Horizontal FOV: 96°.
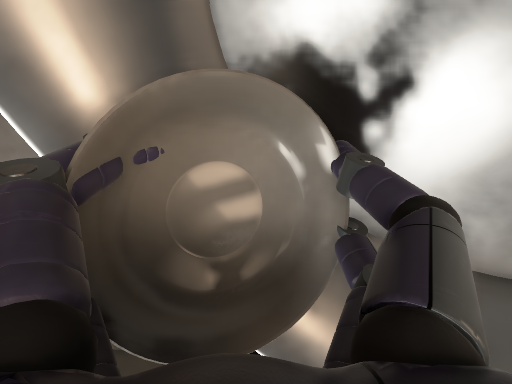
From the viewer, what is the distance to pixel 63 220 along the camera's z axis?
0.061 m

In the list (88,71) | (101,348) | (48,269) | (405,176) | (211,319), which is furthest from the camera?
(405,176)

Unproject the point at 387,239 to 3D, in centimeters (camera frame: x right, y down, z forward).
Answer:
(4.1, 1.5, 7.3)

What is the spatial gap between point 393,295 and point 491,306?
0.651ft

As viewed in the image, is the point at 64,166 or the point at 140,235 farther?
the point at 140,235

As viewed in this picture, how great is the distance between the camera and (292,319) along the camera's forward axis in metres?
0.132

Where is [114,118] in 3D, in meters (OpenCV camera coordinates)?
(-0.052, -0.027, 0.084)

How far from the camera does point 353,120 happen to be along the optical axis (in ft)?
0.521

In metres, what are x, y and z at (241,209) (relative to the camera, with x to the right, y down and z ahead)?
(-0.010, 0.011, 0.152)

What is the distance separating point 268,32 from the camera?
0.487ft

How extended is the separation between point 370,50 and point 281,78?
57 mm

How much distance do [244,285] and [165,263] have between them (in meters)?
0.052

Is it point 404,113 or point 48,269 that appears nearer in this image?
point 48,269

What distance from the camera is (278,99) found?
116 millimetres

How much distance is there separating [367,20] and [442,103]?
63 mm

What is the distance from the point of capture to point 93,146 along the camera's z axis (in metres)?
0.084

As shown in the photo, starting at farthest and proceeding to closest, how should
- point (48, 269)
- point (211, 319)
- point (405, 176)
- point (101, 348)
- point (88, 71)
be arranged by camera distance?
point (405, 176) > point (211, 319) > point (88, 71) > point (101, 348) > point (48, 269)

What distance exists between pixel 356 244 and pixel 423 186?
8.1 cm

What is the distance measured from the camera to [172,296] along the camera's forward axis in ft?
0.426

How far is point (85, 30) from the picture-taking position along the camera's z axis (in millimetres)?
107

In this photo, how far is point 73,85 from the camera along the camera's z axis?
0.110 meters

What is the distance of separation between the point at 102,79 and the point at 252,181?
0.097 metres
